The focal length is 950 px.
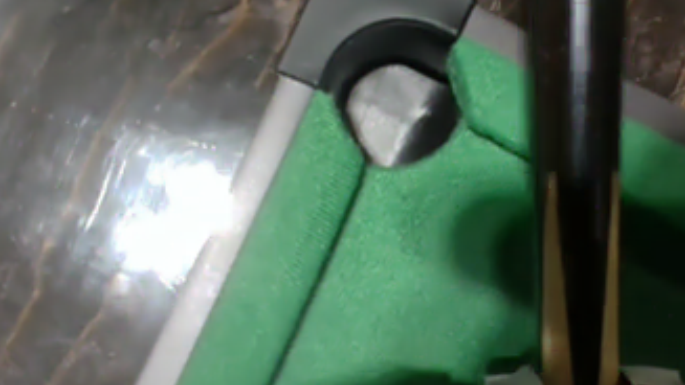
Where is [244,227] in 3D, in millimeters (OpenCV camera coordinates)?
(-24, 8, 234)

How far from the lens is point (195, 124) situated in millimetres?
306

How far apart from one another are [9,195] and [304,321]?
0.114 metres

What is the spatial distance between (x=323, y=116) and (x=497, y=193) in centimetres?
5.2

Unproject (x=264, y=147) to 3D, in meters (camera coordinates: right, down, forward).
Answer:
(-0.019, -0.011, 0.235)

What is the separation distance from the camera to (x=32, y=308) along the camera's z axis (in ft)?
0.994

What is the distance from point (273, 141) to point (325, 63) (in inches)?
0.91

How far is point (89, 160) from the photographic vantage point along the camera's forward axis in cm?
30.6

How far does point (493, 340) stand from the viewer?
0.249 m

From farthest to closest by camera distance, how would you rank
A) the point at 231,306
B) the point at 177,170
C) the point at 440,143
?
1. the point at 177,170
2. the point at 440,143
3. the point at 231,306

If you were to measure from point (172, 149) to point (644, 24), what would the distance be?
159 mm

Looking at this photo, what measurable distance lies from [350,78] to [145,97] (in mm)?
73

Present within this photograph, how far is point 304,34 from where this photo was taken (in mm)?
234

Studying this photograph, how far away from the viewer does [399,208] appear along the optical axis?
0.250 metres

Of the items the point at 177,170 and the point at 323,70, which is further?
the point at 177,170

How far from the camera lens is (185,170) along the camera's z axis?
0.305 metres

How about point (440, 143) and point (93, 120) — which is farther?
point (93, 120)

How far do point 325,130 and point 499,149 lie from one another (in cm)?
4.9

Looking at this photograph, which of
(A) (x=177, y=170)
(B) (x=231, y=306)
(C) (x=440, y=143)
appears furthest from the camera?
(A) (x=177, y=170)

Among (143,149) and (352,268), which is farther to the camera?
(143,149)

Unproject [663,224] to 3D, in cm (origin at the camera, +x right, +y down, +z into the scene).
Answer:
(8.3, 0.8, 24.2)

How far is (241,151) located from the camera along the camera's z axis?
1.003 feet

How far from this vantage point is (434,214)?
0.250 meters
